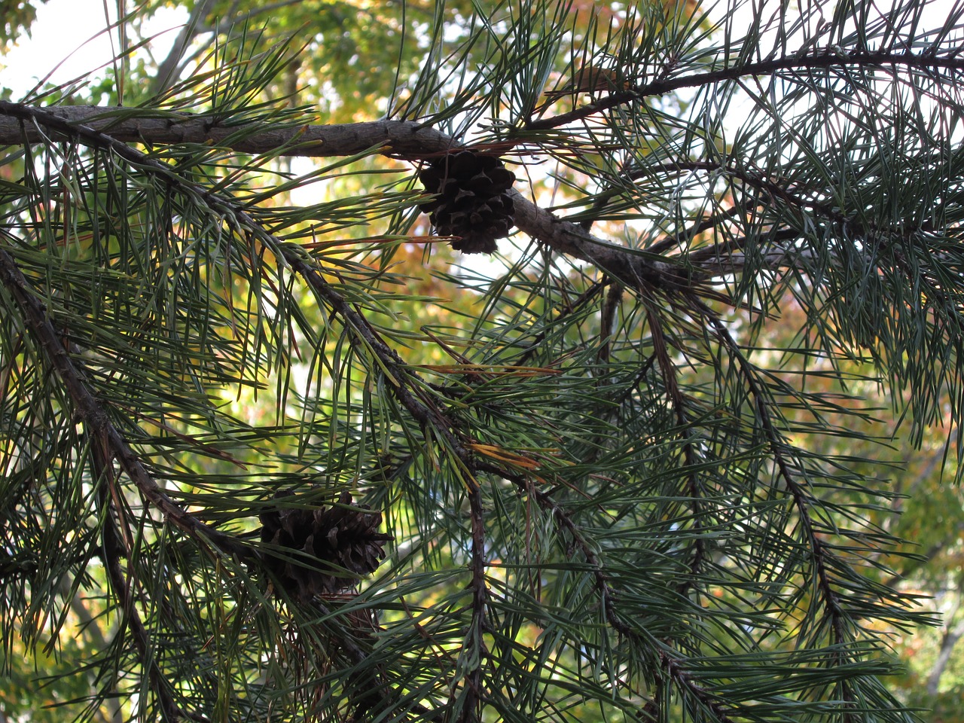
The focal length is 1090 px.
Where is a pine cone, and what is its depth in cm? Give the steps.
Pixel: (324, 544)
Opposite edges: (261, 541), (392, 538)
Size in pixels = √((392 − 261)² + (541 − 538)²) = 131 px
Actual size ≈ 5.2 cm
Distance from the camera = focal length × actual size ÷ size in pixels = 1090 × 5.2 ÷ 131 = 43.3 cm
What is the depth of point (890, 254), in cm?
51.8
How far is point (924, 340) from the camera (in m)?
0.53
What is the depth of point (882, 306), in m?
0.53
